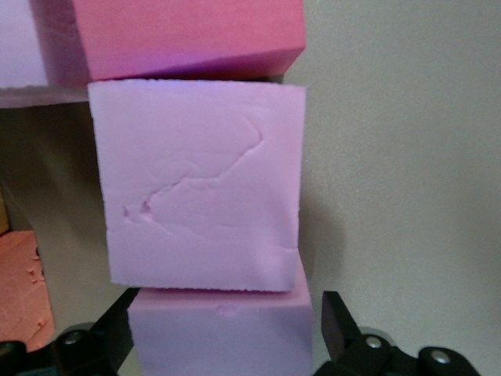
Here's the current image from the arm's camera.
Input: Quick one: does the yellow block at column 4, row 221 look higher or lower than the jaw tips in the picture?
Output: higher
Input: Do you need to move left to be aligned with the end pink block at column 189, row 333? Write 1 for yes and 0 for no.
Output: 1
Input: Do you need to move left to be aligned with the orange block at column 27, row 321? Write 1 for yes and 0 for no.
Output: 1
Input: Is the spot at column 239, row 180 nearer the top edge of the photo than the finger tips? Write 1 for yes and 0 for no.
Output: 1
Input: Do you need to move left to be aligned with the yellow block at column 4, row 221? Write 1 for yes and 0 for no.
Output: 1
